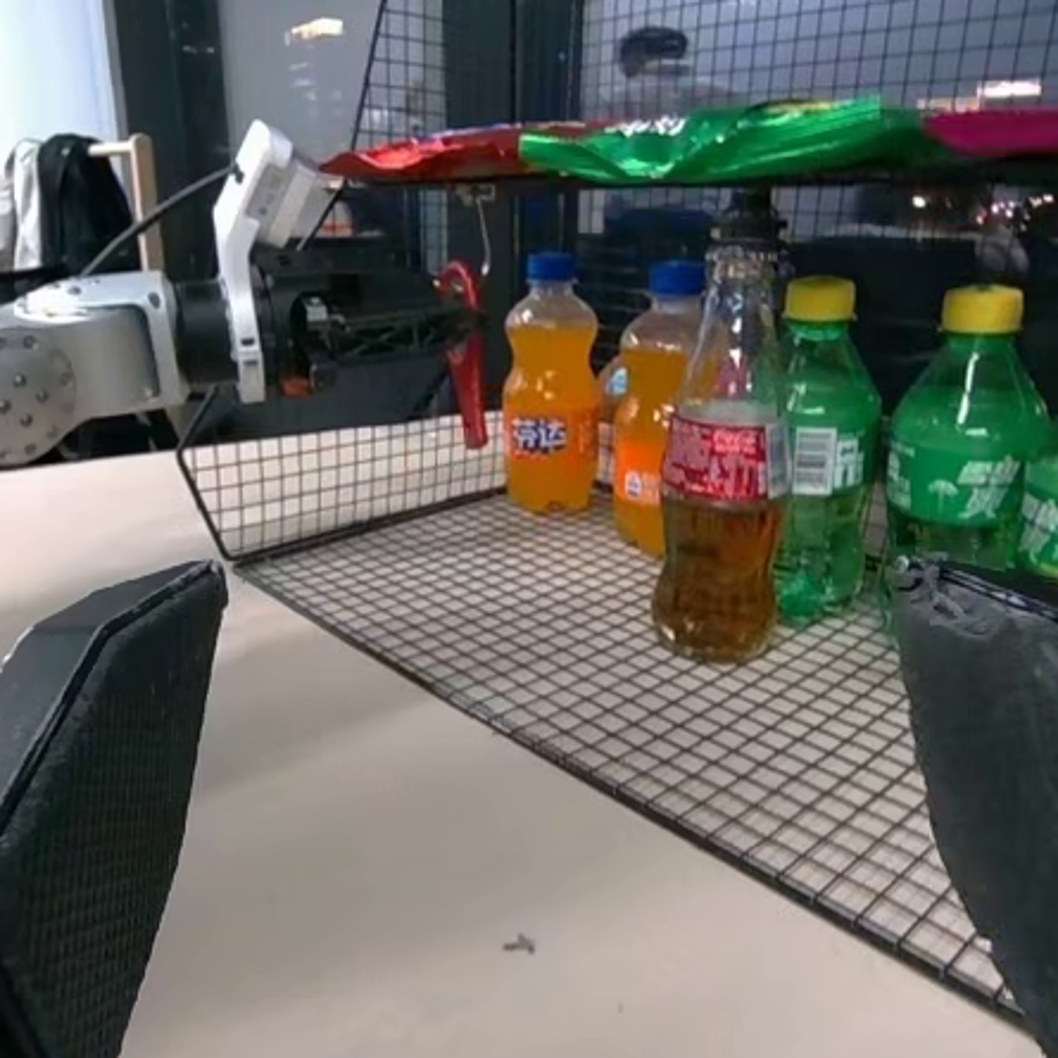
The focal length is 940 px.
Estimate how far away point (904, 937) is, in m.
0.259
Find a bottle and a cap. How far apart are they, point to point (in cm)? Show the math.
Bottle: at (835, 402), depth ~ 40.7 cm
Cap: at (973, 307), depth ~ 36.9 cm
Difference in the image plane ~ 5.2 cm
Depth difference = 40.7 - 36.9 = 3.8 cm
Distance = sqrt(difference in the image plane**2 + depth difference**2) = sqrt(5.2**2 + 3.8**2) = 6.4 cm
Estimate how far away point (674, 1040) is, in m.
0.230
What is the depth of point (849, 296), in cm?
41.3
